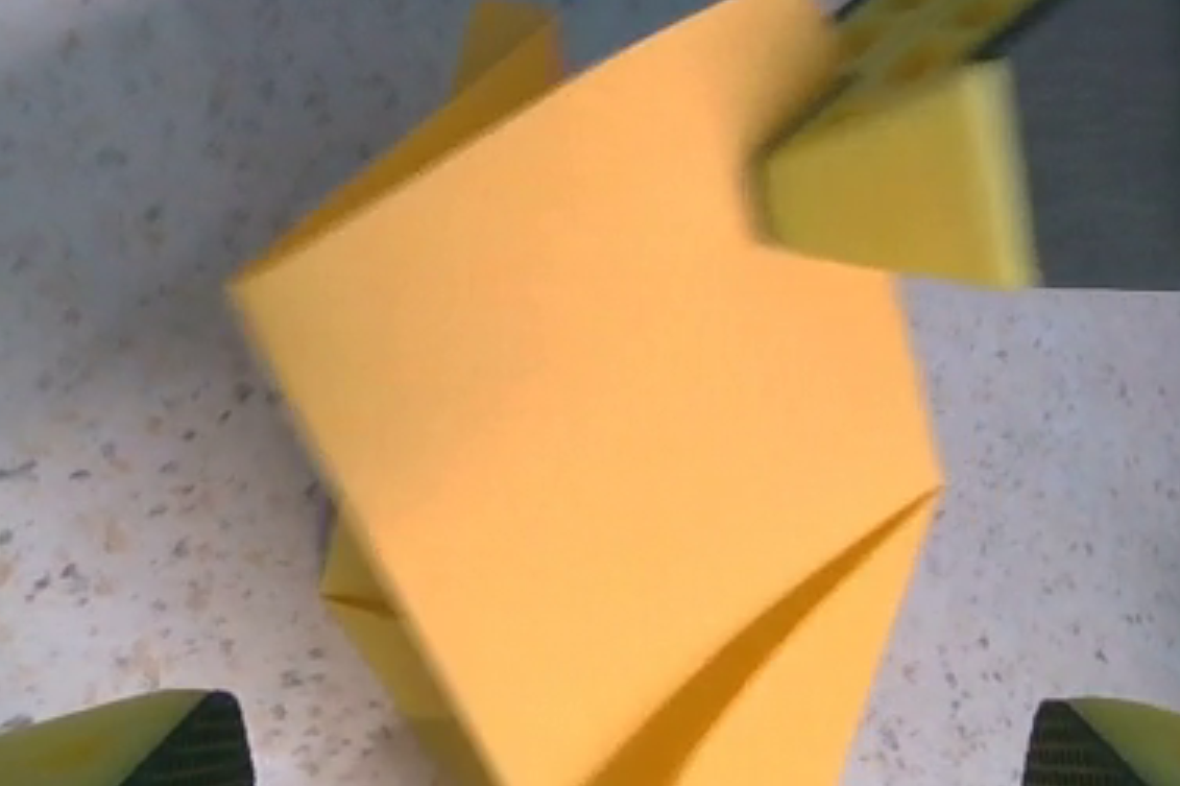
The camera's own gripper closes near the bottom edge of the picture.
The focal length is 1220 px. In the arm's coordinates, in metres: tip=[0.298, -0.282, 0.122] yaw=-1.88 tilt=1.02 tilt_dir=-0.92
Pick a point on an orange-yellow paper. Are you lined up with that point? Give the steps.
Orange-yellow paper: pixel (624, 436)
Going straight down, the gripper lands at: (100, 716)
Offset right in the picture ≈ 0.050 m
Offset up in the picture ≈ 0.040 m
Picture right, in the arm's axes = (cos(yaw), sin(yaw)) = (cos(-1.88), sin(-1.88)) = (-0.304, -0.953)
Picture up, in the arm's axes = (-sin(yaw), cos(yaw)) = (0.953, -0.304)
Move = offset right × picture right + offset up × picture up = 0.050 × (-0.304, -0.953) + 0.040 × (0.953, -0.304) = (0.023, -0.060) m
Target = tip + move = (0.298, -0.282) + (0.023, -0.060) = (0.321, -0.342) m
Length of the move = √(0.023² + (-0.060)²) = 0.064 m
Lined up (within 0.02 m)? 0.064 ≥ 0.02, so no
